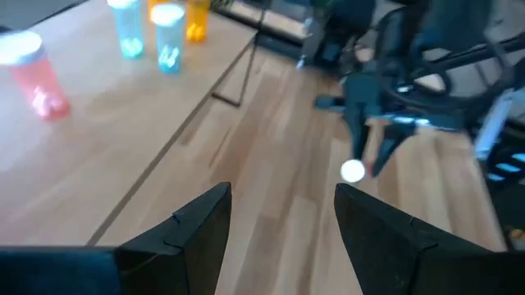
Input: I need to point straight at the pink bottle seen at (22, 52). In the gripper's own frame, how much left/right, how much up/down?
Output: 16.9 cm left, 5.6 cm up
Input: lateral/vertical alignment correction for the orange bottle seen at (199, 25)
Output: 8.8 cm left, 8.7 cm up
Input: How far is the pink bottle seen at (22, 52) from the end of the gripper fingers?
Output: 19.8 cm
